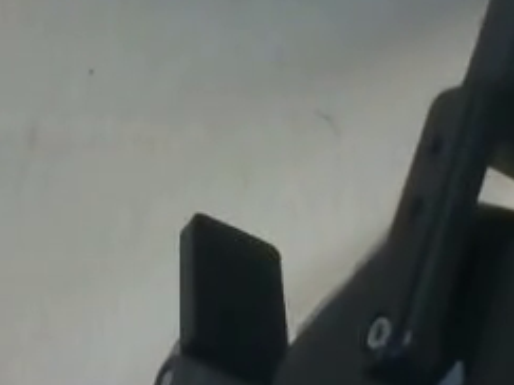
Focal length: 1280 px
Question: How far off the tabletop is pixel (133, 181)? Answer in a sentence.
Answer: It's 0.0 centimetres up.

